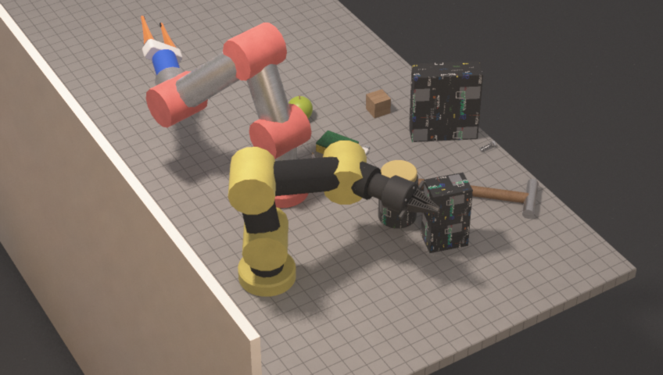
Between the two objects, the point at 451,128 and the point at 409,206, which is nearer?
the point at 409,206

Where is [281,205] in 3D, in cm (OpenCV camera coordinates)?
(-11.5, 4.0, 323.0)

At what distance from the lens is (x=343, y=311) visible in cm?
299.0

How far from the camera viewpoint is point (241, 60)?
3.056 metres

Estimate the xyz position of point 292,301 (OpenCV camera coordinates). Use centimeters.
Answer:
(-8.2, 24.4, 301.1)

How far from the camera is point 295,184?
2.915 meters

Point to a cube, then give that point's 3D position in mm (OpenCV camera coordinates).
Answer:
(378, 103), at (114, -206, 3470)

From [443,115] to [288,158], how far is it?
0.426m

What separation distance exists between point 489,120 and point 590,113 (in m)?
0.346

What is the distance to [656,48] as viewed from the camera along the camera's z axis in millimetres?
5037

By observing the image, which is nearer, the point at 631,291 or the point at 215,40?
the point at 215,40

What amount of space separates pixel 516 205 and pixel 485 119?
1500mm

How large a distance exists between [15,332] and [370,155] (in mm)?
1249

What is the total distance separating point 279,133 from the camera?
311.6 centimetres

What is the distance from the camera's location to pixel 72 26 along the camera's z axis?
380.5 cm

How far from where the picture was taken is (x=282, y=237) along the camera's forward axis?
295.2 cm

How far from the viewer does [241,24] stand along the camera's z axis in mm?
3809

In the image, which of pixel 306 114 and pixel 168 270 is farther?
pixel 306 114
